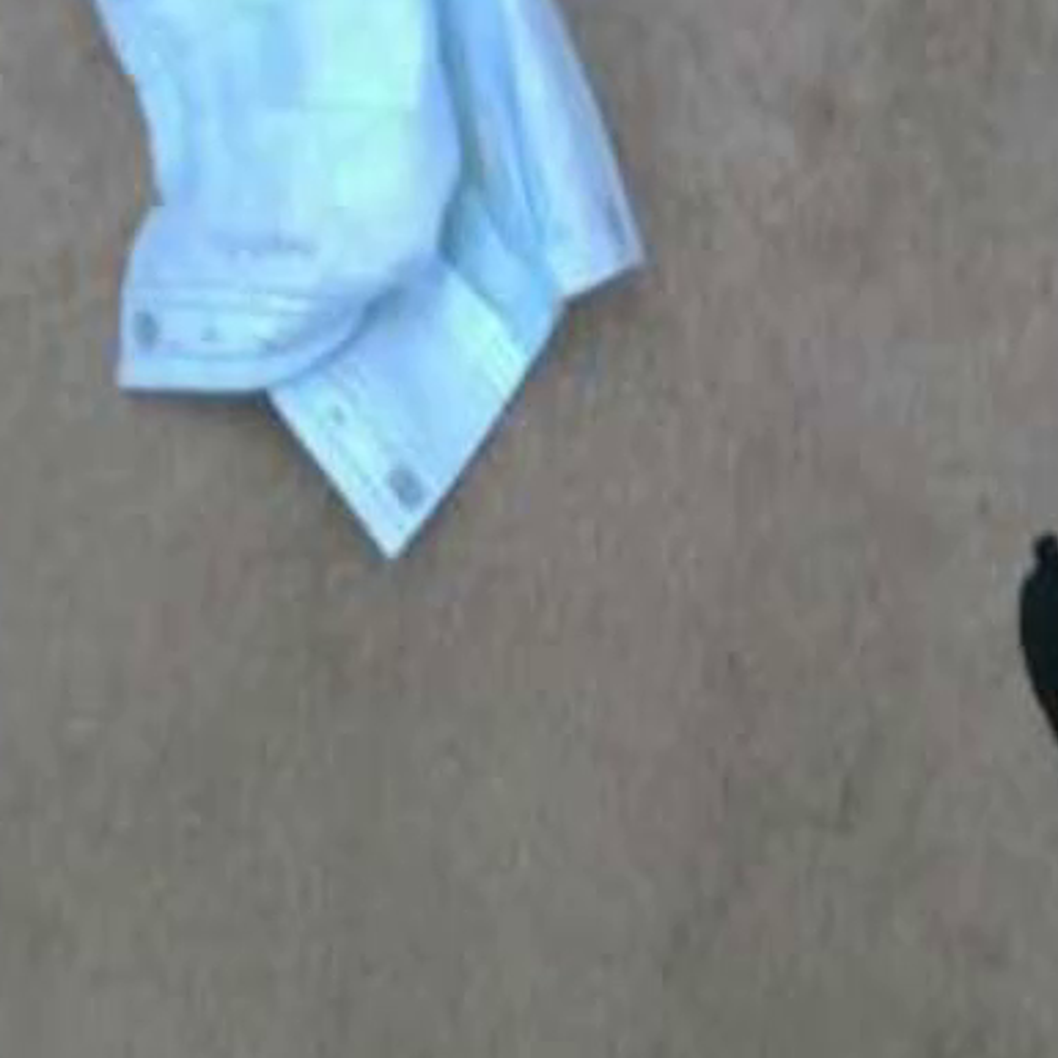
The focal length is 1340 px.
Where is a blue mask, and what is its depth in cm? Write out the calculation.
Position in the image: (344, 136)
Edges: (138, 230), (576, 52)
Apparent size = √((576 − 138)² + (230 − 52)²) = 473 px
True size ≈ 9.7 cm
Depth = focal length × true size ÷ apparent size = 1340 × 9.7 ÷ 473 = 27.5 cm
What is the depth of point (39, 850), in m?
0.279
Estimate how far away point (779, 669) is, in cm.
28.1
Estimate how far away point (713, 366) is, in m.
0.288
